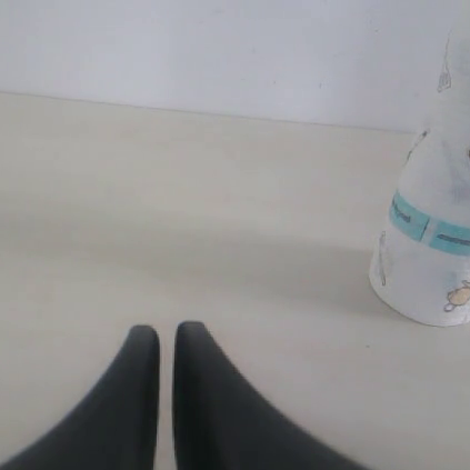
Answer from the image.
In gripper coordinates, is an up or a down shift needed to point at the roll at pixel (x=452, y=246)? Down.
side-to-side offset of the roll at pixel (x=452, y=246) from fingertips 18.1cm right.
